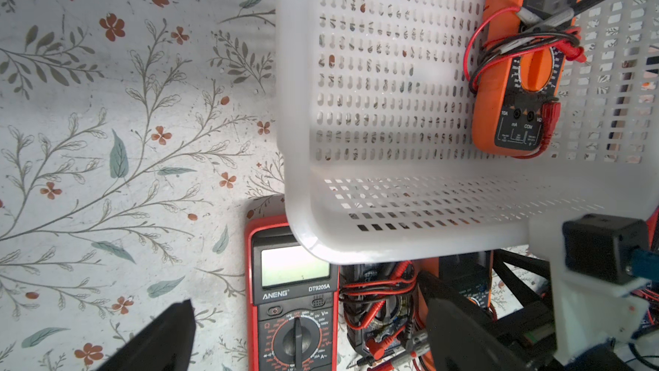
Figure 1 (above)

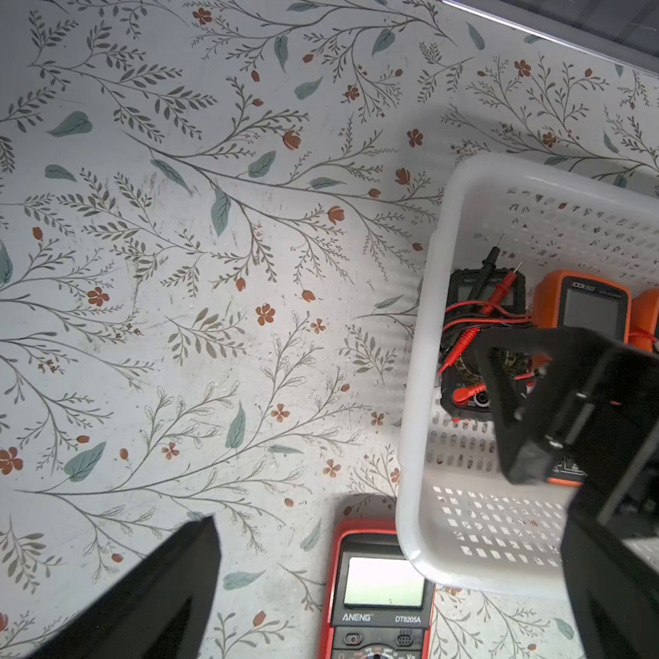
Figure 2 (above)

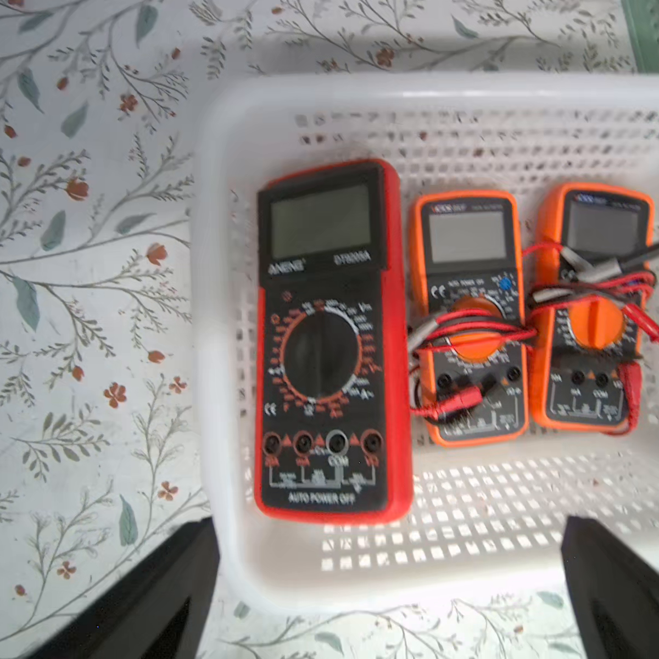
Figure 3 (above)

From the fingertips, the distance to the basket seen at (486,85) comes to 21.5 cm.
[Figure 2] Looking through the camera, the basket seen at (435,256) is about 23.9 cm away.
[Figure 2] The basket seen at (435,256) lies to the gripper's right.
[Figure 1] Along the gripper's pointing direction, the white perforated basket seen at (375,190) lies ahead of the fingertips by 13.1 cm.
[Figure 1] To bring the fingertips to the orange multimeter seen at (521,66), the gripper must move 20.7 cm right, 6.5 cm up and 19.5 cm forward.
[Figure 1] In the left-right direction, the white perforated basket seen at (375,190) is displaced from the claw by 6.2 cm right.
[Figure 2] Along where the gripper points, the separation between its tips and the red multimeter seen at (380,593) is 10.7 cm.
